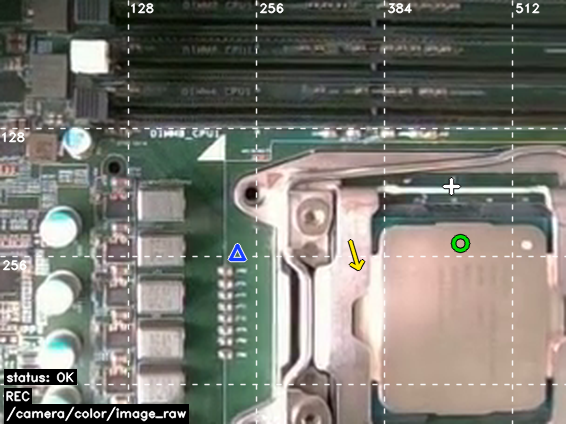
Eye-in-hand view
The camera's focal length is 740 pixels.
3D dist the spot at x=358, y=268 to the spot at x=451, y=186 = 3.0 cm
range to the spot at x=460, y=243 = 17.3 cm
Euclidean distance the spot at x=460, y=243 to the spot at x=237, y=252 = 5.1 cm
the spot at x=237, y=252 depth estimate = 17.4 cm
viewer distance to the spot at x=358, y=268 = 17.1 cm
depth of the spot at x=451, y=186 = 17.8 cm
